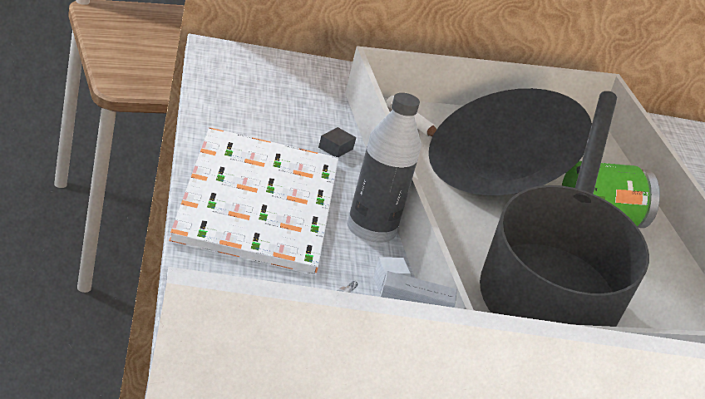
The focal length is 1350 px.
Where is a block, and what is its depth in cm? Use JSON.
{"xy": [337, 142], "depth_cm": 172.9}
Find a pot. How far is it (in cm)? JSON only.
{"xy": [566, 248], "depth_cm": 159.6}
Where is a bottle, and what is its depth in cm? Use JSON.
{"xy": [387, 173], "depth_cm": 153.8}
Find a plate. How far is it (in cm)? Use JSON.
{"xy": [510, 141], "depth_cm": 178.6}
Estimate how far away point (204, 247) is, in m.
1.50
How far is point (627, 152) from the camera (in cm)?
190.3
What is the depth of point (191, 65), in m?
1.86
